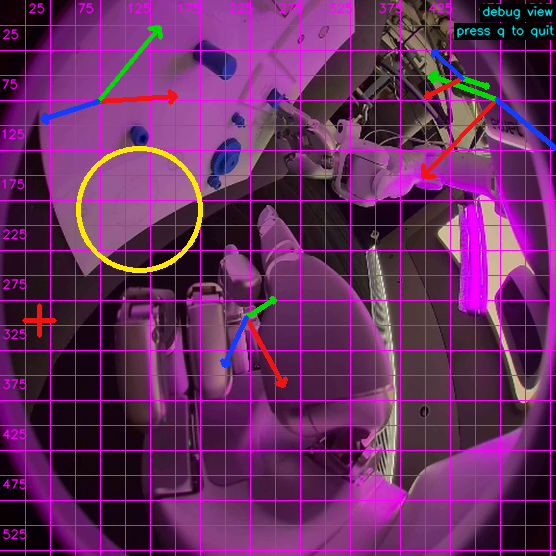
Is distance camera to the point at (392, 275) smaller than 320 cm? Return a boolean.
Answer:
True
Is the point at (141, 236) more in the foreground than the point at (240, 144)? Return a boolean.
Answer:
True
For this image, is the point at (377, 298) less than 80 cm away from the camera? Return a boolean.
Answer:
False
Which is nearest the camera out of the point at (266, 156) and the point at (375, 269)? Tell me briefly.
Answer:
The nearer one is the point at (266, 156).
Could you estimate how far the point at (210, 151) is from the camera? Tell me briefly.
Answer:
19.2 cm or so.
